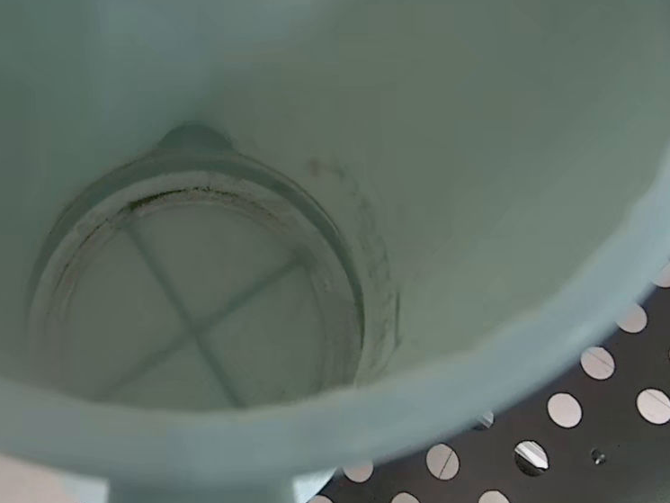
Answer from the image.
### In this photo, does pixel <603, 366> lie less than 90 cm from the point the shot was taken from? Answer yes or no.
Yes.

### Range to pixel <527, 414> in cm?
Approx. 49.9 cm.

### Measure pixel <651, 451> to pixel <645, 493>, straight line. Use cm.
Approx. 2.7 cm.

